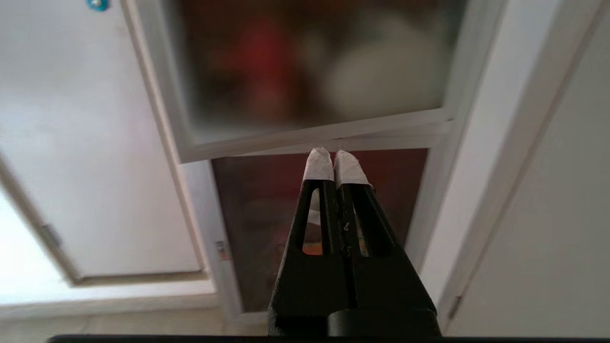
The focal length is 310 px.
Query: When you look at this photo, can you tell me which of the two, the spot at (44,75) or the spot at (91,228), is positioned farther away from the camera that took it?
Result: The spot at (91,228).
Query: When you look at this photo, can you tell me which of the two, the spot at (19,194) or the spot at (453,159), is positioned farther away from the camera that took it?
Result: The spot at (19,194).
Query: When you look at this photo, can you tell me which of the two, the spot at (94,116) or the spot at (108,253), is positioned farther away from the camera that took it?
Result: The spot at (108,253).
